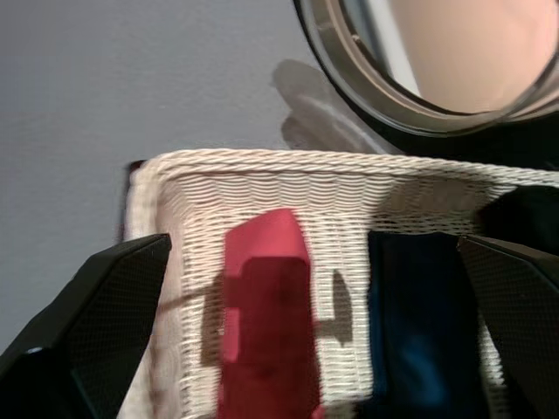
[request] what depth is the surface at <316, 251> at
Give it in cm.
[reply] Roughly 30.2 cm.
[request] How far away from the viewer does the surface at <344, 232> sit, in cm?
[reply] Roughly 30.6 cm.
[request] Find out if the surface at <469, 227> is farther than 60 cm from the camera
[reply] No.
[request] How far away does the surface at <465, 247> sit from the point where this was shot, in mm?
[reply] Roughly 104 mm.
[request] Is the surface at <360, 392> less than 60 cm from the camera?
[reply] Yes.
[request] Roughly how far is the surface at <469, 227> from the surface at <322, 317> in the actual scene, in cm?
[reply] Roughly 15.9 cm.
